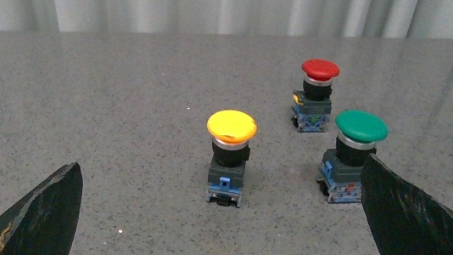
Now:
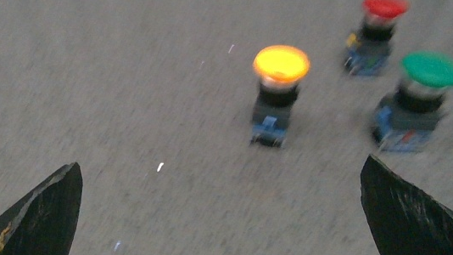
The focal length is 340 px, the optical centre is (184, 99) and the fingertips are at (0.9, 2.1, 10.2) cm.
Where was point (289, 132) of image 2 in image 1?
[244, 190]
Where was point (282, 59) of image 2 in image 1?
[232, 123]
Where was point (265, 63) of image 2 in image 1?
[216, 127]
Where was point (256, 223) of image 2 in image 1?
out of view
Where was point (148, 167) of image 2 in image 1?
[106, 235]
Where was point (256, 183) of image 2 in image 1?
[214, 244]
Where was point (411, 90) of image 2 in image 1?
[346, 146]
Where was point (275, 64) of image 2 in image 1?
[225, 128]
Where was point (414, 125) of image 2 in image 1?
[353, 178]
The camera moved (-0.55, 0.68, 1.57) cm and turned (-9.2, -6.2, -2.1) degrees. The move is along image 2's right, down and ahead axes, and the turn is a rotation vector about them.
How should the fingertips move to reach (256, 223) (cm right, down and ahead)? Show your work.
Same point in image 1: out of view, so can't triangulate
Depth ≈ 22.6 cm
Right of the camera = (x - centre x) × depth / focal length = (256 - 184) × 22.6 / 340 = 4.8 cm
Down from the camera = (y - centre y) × depth / focal length = (223 - 99) × 22.6 / 340 = 8.2 cm
Offset = (right, down, depth) - fingertips = (4.8, 8.2, 22.6) - (0.9, 2.1, 10.2) = (3.9, 6.1, 12.4) cm
Is that point where the fingertips would close? no
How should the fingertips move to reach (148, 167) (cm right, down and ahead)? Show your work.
Same point in image 1: (106, 235)
Lens distortion: small
With the camera's turn undone = (106, 235) rotated by (9.2, 6.2, 2.1) degrees = (143, 171)
Disparity in x = 143 - 148 = -5 px, too small to triangulate
Depth ≈ 26.7 cm
Right of the camera = (x - centre x) × depth / focal length = (148 - 184) × 26.7 / 340 = -2.8 cm
Down from the camera = (y - centre y) × depth / focal length = (167 - 99) × 26.7 / 340 = 5.3 cm
Offset = (right, down, depth) - fingertips = (-2.8, 5.3, 26.7) - (0.9, 2.1, 10.2) = (-3.7, 3.2, 16.5) cm
Is that point where the fingertips would close? no
